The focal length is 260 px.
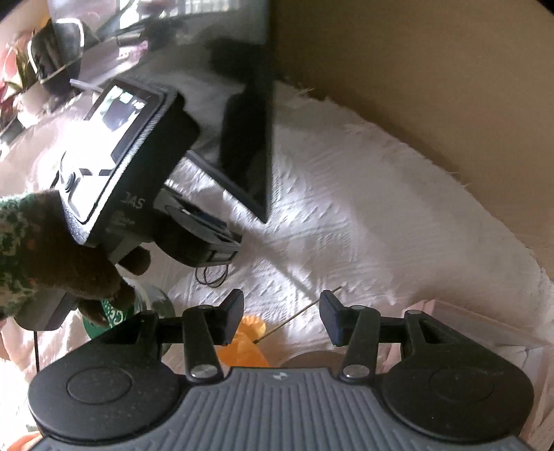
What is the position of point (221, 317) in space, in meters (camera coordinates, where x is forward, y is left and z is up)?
(0.099, 0.024, -0.033)

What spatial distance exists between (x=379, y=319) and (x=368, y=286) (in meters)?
0.17

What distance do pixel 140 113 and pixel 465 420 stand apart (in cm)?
15.2

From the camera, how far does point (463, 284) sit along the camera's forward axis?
7.94 inches

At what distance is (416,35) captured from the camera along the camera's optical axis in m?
0.14

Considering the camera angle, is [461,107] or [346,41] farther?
[346,41]

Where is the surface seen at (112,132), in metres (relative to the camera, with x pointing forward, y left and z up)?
(0.100, 0.084, 0.051)

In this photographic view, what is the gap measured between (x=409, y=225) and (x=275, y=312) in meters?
0.16

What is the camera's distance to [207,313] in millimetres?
97

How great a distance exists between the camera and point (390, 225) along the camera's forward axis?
22.3 centimetres

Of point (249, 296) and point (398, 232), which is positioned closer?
point (398, 232)

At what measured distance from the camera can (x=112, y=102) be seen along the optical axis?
0.11 m

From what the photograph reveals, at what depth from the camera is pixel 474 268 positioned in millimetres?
196

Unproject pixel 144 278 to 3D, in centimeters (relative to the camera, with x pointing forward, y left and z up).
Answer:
(28.2, 16.8, -5.1)

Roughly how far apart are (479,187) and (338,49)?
7.51 inches

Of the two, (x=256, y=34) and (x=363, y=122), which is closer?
(x=256, y=34)

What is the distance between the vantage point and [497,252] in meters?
0.19

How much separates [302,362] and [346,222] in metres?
0.15

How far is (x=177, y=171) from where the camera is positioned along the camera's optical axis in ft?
1.06

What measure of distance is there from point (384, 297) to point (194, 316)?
212mm

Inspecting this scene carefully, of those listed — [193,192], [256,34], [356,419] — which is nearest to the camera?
[356,419]

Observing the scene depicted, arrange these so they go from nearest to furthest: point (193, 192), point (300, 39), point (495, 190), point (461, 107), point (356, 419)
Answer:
point (356, 419)
point (461, 107)
point (495, 190)
point (300, 39)
point (193, 192)

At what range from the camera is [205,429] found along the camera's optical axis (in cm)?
3.6
